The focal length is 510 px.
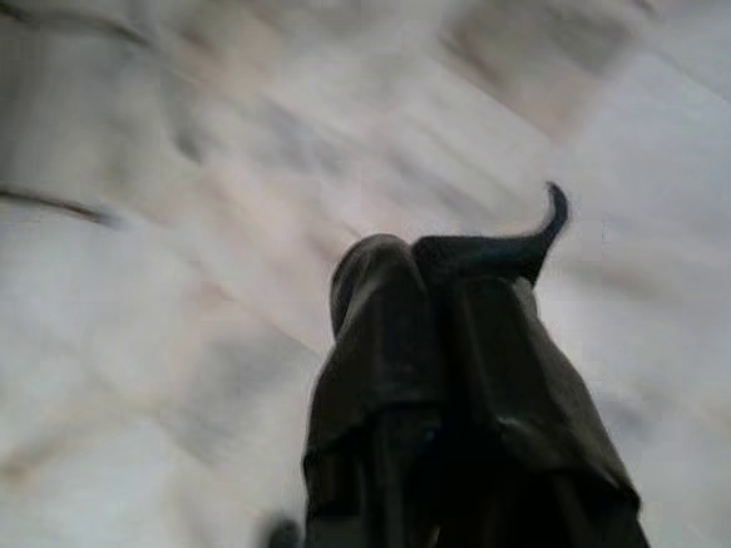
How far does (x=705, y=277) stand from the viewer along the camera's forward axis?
80.8cm

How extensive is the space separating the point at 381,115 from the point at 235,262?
0.368 meters

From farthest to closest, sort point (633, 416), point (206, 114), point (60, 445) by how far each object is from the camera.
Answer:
point (206, 114) → point (60, 445) → point (633, 416)

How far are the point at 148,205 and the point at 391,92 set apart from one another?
51.3 cm

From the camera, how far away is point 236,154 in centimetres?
96.8

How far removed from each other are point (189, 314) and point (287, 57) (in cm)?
54.2

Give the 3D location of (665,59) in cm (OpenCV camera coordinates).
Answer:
(49.2, -35.2, 83.8)

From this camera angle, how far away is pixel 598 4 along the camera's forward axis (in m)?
0.882

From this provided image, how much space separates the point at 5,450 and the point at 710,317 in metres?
1.204

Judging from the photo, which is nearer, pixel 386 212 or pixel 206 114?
pixel 386 212

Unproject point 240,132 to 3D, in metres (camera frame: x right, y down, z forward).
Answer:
(-0.243, -0.275, 0.985)

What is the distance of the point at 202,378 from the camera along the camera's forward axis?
2.770ft

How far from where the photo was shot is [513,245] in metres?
0.083

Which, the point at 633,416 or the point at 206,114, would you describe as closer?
the point at 633,416

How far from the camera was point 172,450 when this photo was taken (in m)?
0.822

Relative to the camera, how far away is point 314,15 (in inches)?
40.73

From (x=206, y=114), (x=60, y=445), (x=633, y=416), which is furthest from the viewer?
(x=206, y=114)

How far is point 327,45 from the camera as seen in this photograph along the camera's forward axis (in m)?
0.996

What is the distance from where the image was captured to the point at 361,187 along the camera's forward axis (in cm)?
87.5

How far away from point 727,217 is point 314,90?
2.423 feet

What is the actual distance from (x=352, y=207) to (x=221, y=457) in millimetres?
457

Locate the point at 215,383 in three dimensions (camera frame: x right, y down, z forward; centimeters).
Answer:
(-24.8, 18.0, 83.7)
